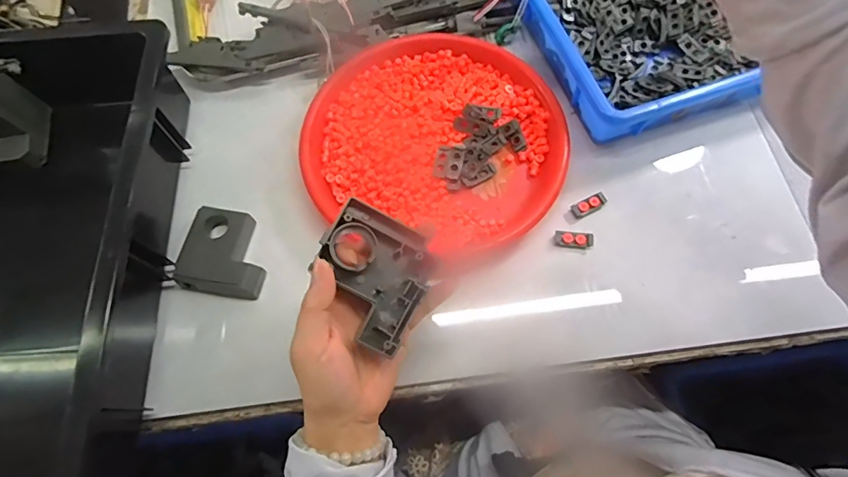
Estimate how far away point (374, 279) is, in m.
0.29
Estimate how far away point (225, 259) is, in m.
0.42
